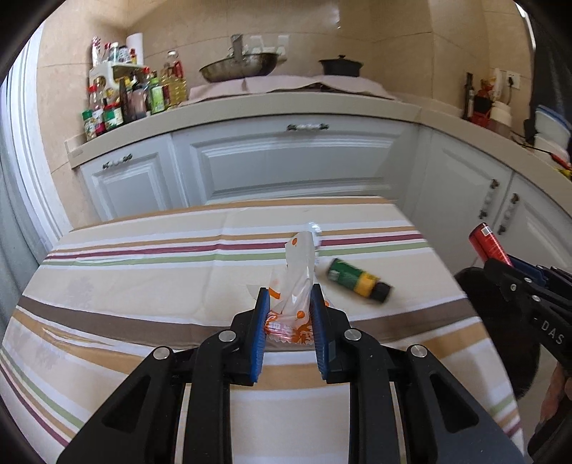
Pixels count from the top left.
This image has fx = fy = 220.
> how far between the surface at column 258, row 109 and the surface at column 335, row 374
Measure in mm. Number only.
598
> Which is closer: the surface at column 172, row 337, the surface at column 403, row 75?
surface at column 172, row 337
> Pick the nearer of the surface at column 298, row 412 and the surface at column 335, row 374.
surface at column 335, row 374
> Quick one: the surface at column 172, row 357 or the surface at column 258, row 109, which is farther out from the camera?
surface at column 258, row 109
